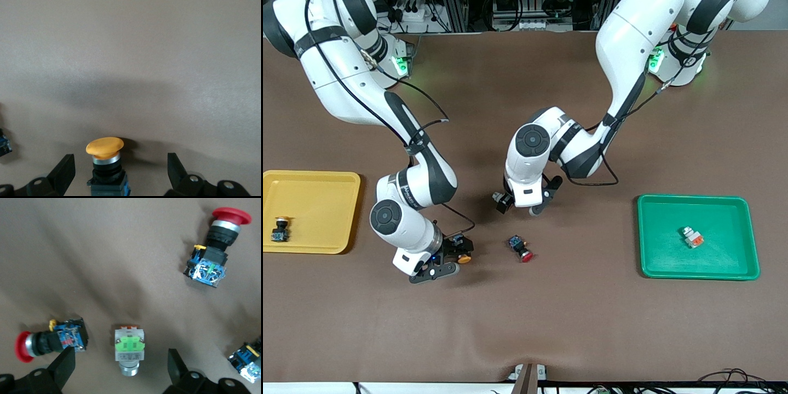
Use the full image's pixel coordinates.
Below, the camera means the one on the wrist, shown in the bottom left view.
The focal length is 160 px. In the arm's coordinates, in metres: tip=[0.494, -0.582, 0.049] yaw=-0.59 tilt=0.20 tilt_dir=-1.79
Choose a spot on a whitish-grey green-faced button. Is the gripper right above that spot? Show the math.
Whitish-grey green-faced button: at (129, 348)
Going straight down, the gripper lands at: (121, 343)
Gap right in the image ≈ 0.010 m
Gap up in the image ≈ -0.008 m
Image right, in the arm's axes = (cos(yaw), sin(yaw)) = (cos(-0.59), sin(-0.59)) = (0.831, -0.556)
Image up, in the arm's axes = (-sin(yaw), cos(yaw)) = (0.556, 0.831)
Move = gap right × image right + gap up × image up = 0.010 × (0.831, -0.556) + (-0.008) × (0.556, 0.831) = (0.004, -0.012) m
Target = tip + move = (0.494, -0.582) + (0.004, -0.012) = (0.498, -0.594) m
Length of the move = √(0.004² + (-0.012)²) = 0.013 m
Lined up (within 0.02 m)? 0.013 < 0.02, so yes
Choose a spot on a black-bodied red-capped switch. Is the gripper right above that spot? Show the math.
Black-bodied red-capped switch: at (214, 249)
Going straight down, the gripper lands at: (121, 343)
Gap right in the image ≈ 0.099 m
Gap up in the image ≈ 0.107 m
Image right, in the arm's axes = (cos(yaw), sin(yaw)) = (cos(-0.59), sin(-0.59)) = (0.831, -0.556)
Image up, in the arm's axes = (-sin(yaw), cos(yaw)) = (0.556, 0.831)
Move = gap right × image right + gap up × image up = 0.099 × (0.831, -0.556) + 0.107 × (0.556, 0.831) = (0.142, 0.034) m
Target = tip + move = (0.494, -0.582) + (0.142, 0.034) = (0.636, -0.548) m
Length of the move = √(0.142² + 0.034²) = 0.146 m
Lined up (within 0.02 m)? 0.146 ≥ 0.02, so no
